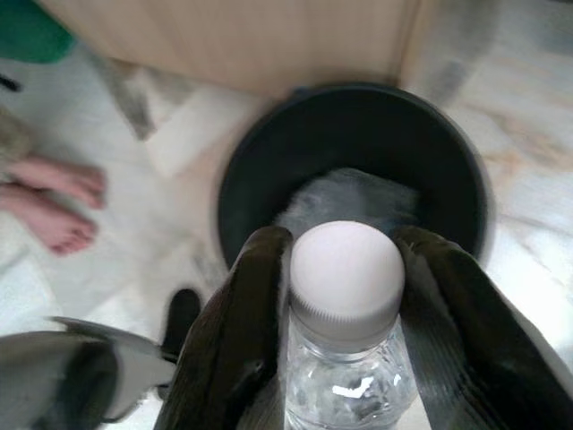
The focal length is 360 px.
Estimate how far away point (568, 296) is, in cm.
63.1
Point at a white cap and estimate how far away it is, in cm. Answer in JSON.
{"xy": [346, 268], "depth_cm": 8.7}
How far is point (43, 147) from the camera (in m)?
0.841
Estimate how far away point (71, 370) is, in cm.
29.5
